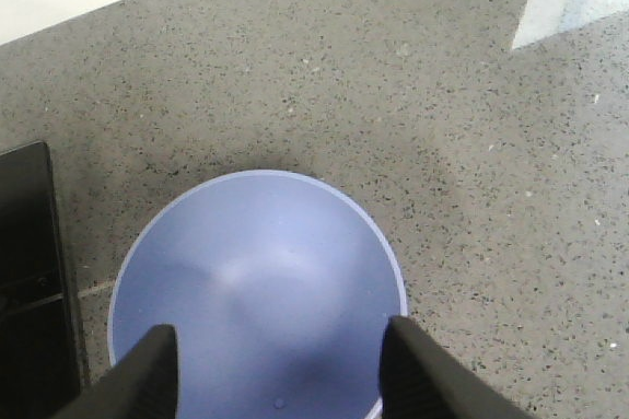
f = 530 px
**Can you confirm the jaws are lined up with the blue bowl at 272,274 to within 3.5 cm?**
No

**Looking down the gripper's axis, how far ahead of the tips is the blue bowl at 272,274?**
20.4 cm

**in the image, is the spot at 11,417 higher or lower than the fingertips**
Lower

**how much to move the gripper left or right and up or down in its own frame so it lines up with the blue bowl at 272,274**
0.4 cm to the left, 8.3 cm down

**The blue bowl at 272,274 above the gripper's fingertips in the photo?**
Yes

